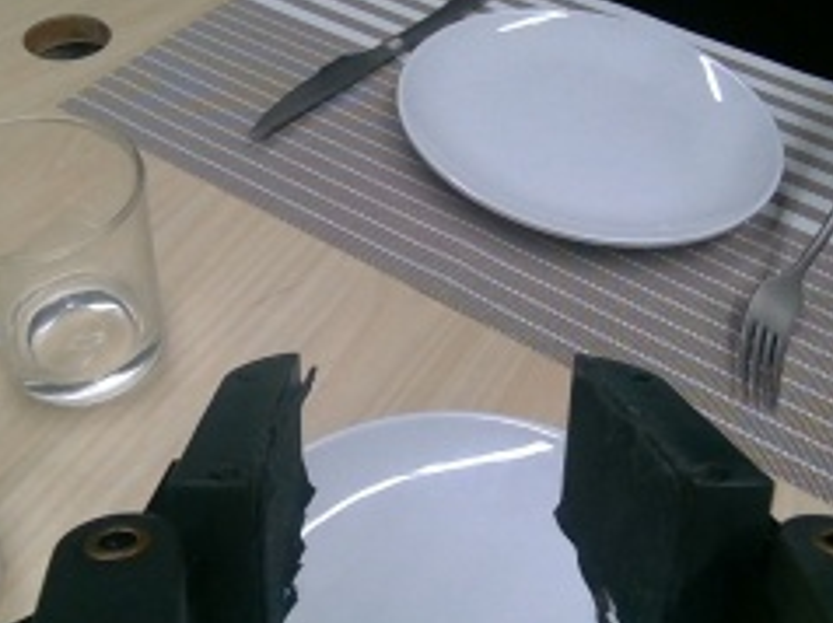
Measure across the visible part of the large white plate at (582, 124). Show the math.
True size ≈ 19.7 cm
Edges: (401, 111), (777, 145)
Apparent size = √((777 − 401)² + (145 − 111)²) = 378 px
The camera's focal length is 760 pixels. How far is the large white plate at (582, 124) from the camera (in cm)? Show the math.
Distance from the camera = focal length × true size / apparent size = 760 × 19.7 / 378 = 39.6 cm
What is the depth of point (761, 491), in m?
0.073
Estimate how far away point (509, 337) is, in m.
0.328
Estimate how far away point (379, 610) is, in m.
0.248
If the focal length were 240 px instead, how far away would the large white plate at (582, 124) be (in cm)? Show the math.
Distance from the camera = focal length × true size / apparent size = 240 × 19.7 / 378 = 12.5 cm
